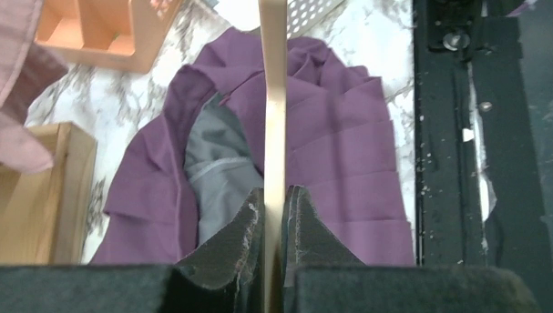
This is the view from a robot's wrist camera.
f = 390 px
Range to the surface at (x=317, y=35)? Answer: approx. 535mm
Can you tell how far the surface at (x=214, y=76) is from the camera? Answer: approx. 363mm
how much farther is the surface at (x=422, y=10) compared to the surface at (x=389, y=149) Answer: approx. 123mm
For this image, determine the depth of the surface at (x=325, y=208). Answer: approx. 401mm
